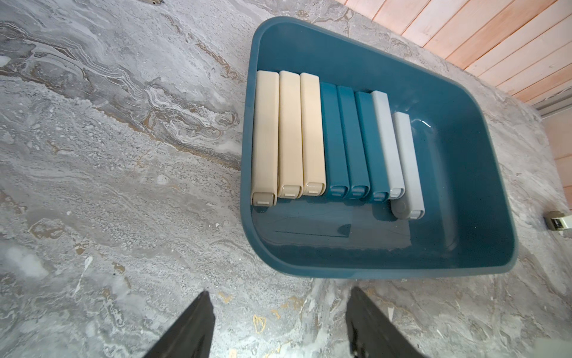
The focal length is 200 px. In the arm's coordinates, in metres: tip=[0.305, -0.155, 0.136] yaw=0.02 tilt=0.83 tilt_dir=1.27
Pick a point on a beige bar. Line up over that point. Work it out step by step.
Beige bar: at (265, 133)
Spot straight below the gripper: (242, 271)
Offset right in the picture ≈ 0.009 m
Offset up in the picture ≈ 0.126 m
Picture right, in the arm's axes = (cos(yaw), sin(yaw)) = (cos(0.02), sin(0.02)) = (1.000, 0.020)
Picture up, in the arm's axes = (-sin(yaw), cos(yaw)) = (-0.020, 1.000)
Move = offset right · picture right + offset up · picture up = 0.009 · (1.000, 0.020) + 0.126 · (-0.020, 1.000) = (0.006, 0.126) m
Goal = tip + move = (0.305, -0.155) + (0.006, 0.126) = (0.311, -0.029) m
Length of the move = √(0.006² + 0.126²) = 0.126 m
Lined up to begin with (within 0.02 m)? 0.126 ≥ 0.02, so no
